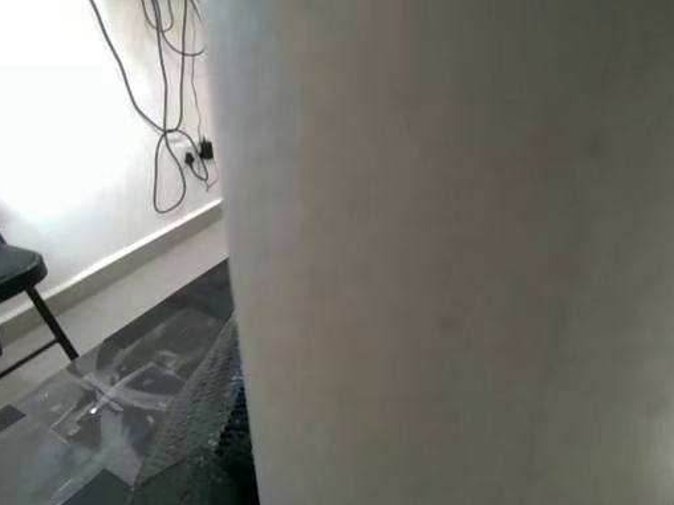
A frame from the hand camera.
[request] Where in the image can you see a leg?
[reply] x=488, y=206
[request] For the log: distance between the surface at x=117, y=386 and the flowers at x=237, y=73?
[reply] I can't tell, because I don't see any flowers.
[request] Now find how far the surface at x=377, y=163 is from the surface at x=580, y=296.
[reply] about 2.3 centimeters
